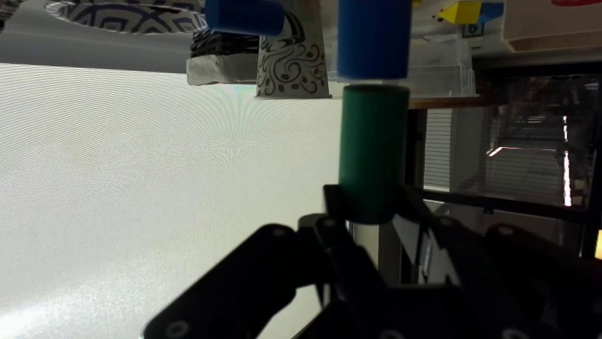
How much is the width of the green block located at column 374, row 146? I'd say 2.8 centimetres.
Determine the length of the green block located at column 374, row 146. Looks like 6.0 centimetres.
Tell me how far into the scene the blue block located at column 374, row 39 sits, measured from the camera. Roughly 13.3 centimetres from the viewpoint.
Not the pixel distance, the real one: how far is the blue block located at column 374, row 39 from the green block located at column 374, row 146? Straight line: 4.1 centimetres.
